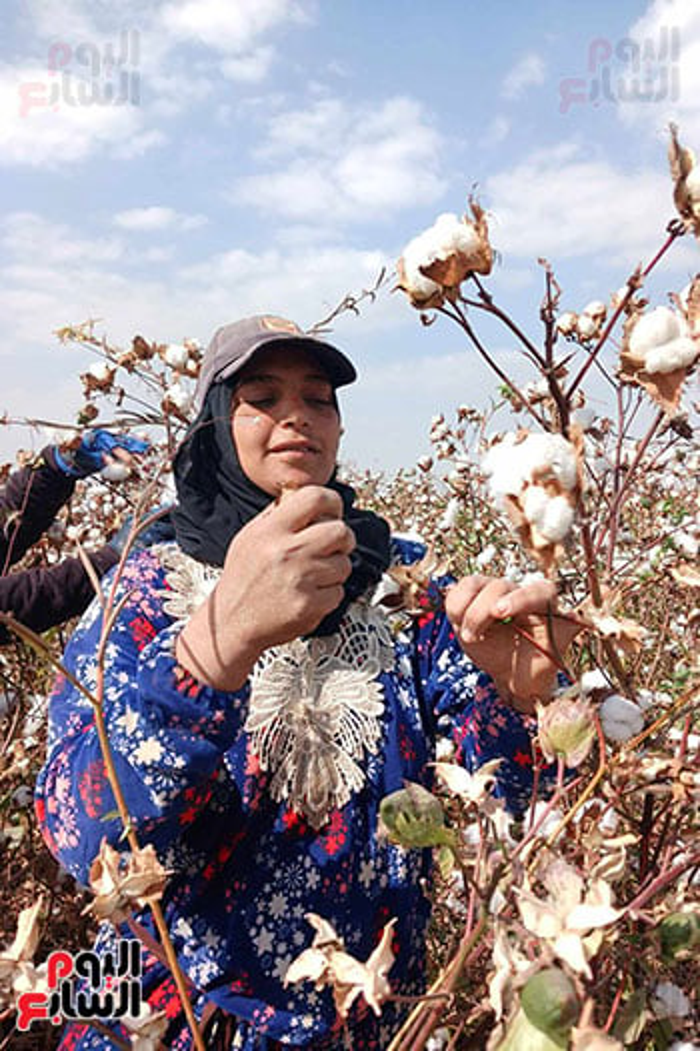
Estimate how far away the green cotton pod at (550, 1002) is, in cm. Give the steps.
Edge pixels: (556, 966), (556, 1044)
Physical size ≈ 3.8 cm
Apparent size = 1044 - 966 = 78 px
Focal length ≈ 890 px
Depth = focal length · physical size / apparent size = 890 · 3.8 / 78 = 43.4 cm
